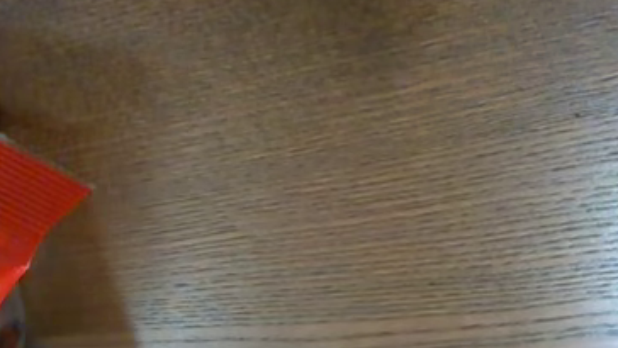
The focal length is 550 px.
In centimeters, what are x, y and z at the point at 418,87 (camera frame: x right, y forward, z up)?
(2.8, 14.1, 2.2)

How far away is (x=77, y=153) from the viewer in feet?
0.583

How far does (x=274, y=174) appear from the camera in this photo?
0.164 meters

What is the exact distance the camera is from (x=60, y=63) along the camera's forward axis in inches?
6.41

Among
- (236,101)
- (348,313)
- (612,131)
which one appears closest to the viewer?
(612,131)

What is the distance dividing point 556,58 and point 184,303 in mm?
146

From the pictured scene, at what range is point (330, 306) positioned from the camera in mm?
185

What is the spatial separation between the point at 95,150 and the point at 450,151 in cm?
10.7

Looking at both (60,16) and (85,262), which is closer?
(60,16)

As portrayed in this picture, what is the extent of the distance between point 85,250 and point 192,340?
5.1 cm

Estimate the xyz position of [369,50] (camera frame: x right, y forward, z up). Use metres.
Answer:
(0.015, 0.140, 0.031)

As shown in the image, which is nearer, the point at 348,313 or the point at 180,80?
the point at 180,80

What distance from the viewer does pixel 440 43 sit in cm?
13.5

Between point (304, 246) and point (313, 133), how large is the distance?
4.0 cm

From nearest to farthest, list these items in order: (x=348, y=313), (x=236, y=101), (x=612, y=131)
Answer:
(x=612, y=131), (x=236, y=101), (x=348, y=313)

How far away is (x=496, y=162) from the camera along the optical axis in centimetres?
14.5

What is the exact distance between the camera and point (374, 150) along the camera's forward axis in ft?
0.500

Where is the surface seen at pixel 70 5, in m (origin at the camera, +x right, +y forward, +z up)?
(-0.063, 0.154, 0.044)

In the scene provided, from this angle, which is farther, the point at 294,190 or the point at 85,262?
the point at 85,262

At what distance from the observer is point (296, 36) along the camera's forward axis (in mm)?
142

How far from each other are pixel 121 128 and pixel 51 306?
0.306 ft

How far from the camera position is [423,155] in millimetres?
150

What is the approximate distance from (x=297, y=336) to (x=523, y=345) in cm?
7.8
